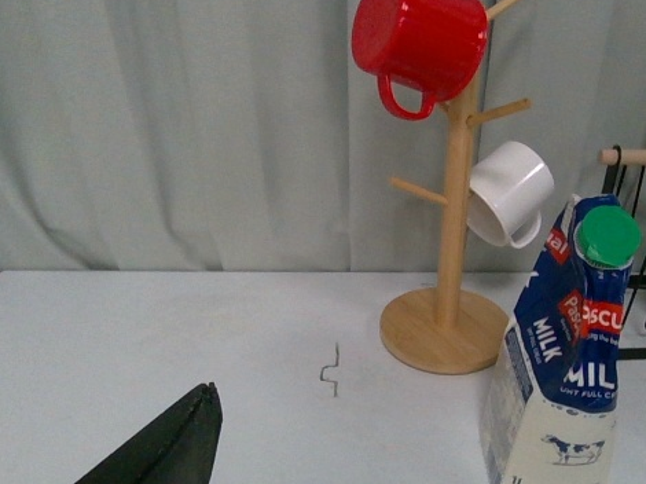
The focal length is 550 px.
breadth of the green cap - 3 cm
